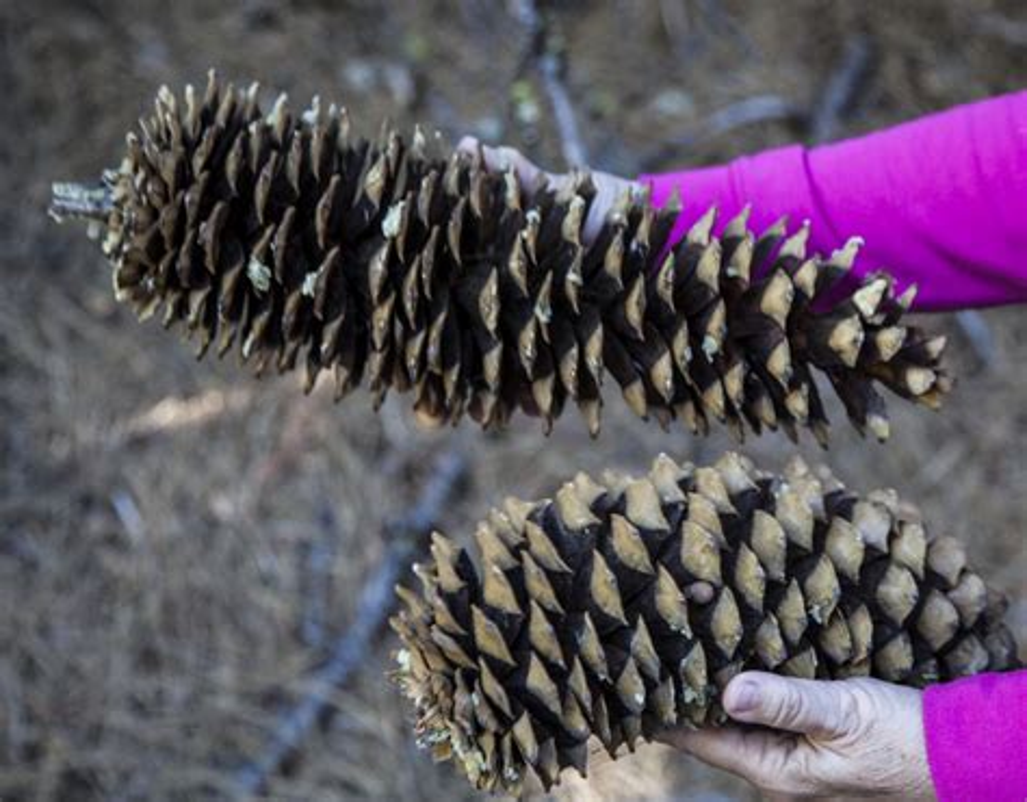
(1) How wide is the round pine cone located at (482,278) where the fingers would close on it? Report lengths in cm. Answer in JSON.
Solution: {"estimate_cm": 11.1}
(2) Sanity check: how long is the round pine cone located at (482,278) really? Report lengths in cm. Answer in JSON.
Solution: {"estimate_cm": 40.0}
(3) Find the distance between the round pine cone located at (482,278) and the camera. Report lengths in cm. Answer in JSON.
Solution: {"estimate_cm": 76.8}
